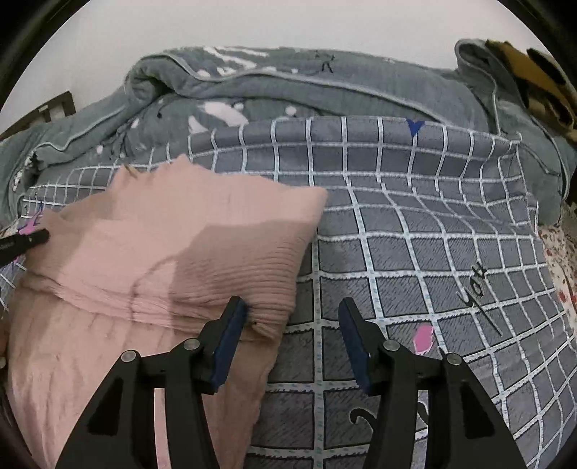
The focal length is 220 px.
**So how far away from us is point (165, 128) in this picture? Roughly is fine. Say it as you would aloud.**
Two hundred sixty-seven millimetres

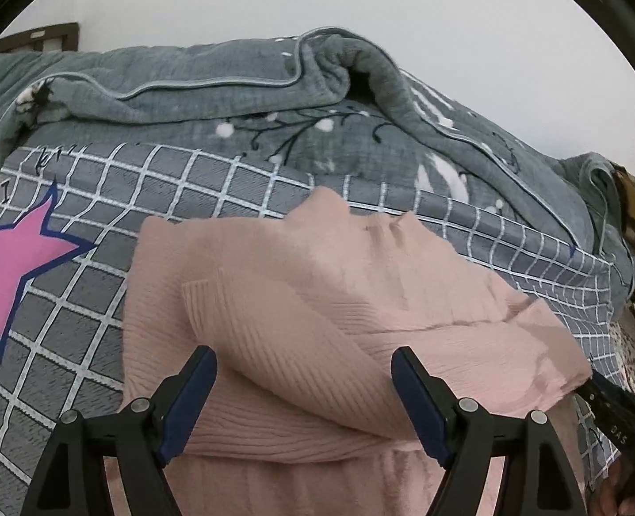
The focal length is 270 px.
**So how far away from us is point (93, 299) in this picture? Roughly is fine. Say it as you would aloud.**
One hundred thirty-four millimetres

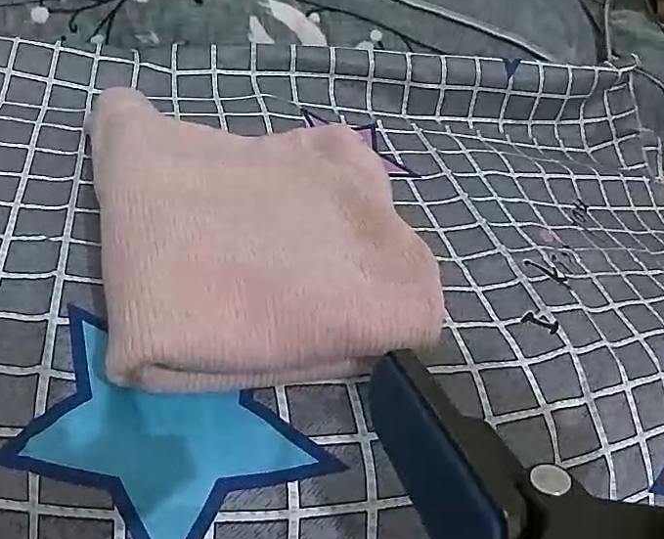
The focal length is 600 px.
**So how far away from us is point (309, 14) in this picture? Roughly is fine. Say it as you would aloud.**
Six hundred twenty-nine millimetres

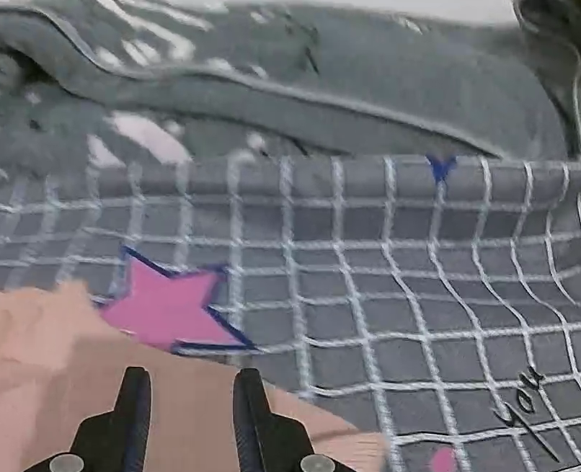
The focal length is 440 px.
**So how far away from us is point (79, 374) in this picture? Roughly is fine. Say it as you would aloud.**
Two hundred eighteen millimetres

